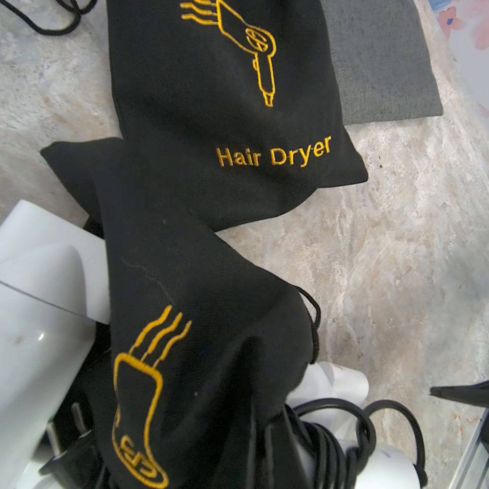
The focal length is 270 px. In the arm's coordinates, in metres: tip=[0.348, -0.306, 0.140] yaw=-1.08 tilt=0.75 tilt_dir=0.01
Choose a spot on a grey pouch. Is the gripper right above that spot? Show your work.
Grey pouch: pixel (382, 63)
Going straight down, the gripper lands at: (193, 349)
Offset right in the picture ~ 0.204 m
Offset up in the picture ~ 0.291 m
Picture right, in the arm's axes = (cos(yaw), sin(yaw)) = (cos(-1.08), sin(-1.08)) = (0.471, -0.882)
Picture up, in the arm's axes = (-sin(yaw), cos(yaw)) = (0.882, 0.471)
Move = offset right * picture right + offset up * picture up = 0.204 * (0.471, -0.882) + 0.291 * (0.882, 0.471) = (0.353, -0.043) m
Target = tip + move = (0.348, -0.306) + (0.353, -0.043) = (0.701, -0.349) m
Length of the move = sqrt(0.353**2 + (-0.043)**2) = 0.356 m
Lined up (within 0.02 m)? 0.356 >= 0.02, so no
